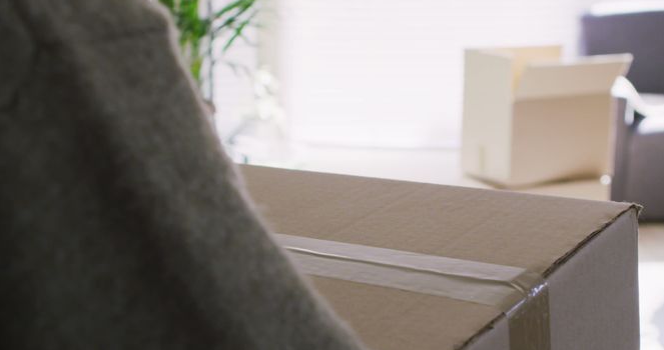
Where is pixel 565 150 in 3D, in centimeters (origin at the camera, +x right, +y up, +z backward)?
(66, 7, -290)

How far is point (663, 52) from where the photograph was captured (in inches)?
170

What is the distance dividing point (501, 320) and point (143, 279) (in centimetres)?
31

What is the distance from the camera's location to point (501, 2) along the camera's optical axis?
15.7 feet

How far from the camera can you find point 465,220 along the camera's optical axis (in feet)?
2.71

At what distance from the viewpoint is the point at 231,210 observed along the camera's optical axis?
390 millimetres

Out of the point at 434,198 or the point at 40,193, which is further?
the point at 434,198

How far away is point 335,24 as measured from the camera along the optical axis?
4837mm

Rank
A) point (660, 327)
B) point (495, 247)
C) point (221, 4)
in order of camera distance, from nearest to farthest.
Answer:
point (495, 247)
point (660, 327)
point (221, 4)

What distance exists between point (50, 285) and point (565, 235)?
0.49 metres

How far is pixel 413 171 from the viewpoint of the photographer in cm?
470

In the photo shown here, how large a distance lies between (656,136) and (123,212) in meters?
3.62

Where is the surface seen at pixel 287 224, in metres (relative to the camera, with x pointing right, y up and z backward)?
(-0.04, -0.04, -0.83)

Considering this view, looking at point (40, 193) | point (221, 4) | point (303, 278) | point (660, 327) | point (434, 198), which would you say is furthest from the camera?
point (221, 4)

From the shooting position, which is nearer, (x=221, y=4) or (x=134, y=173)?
(x=134, y=173)

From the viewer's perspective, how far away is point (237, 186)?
0.40m

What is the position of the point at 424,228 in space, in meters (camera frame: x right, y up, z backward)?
(0.07, -0.04, -0.80)

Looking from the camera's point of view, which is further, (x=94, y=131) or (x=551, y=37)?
(x=551, y=37)

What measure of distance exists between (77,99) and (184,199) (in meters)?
0.05

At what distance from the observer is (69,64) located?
13.8 inches

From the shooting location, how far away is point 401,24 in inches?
189

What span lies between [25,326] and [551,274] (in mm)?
426

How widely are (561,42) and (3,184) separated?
4.65 metres
